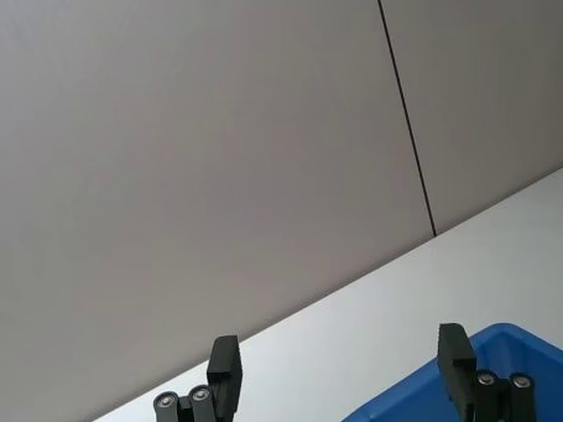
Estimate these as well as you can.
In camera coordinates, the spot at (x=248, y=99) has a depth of 50.8 cm.
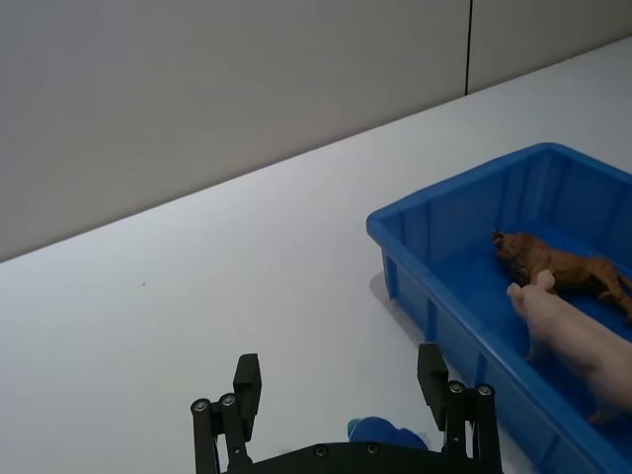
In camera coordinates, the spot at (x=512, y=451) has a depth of 21.0 cm.
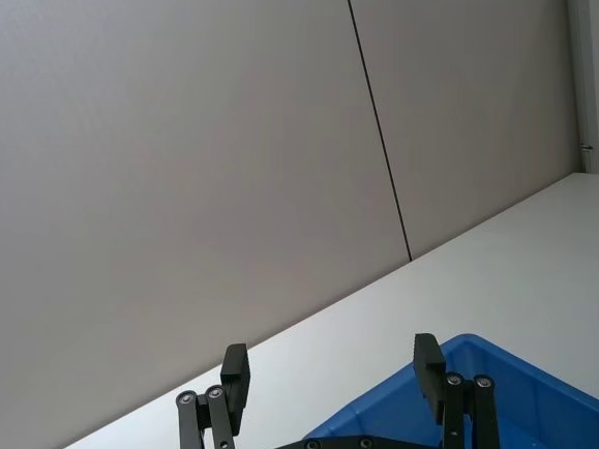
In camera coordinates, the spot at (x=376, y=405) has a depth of 30.4 cm.
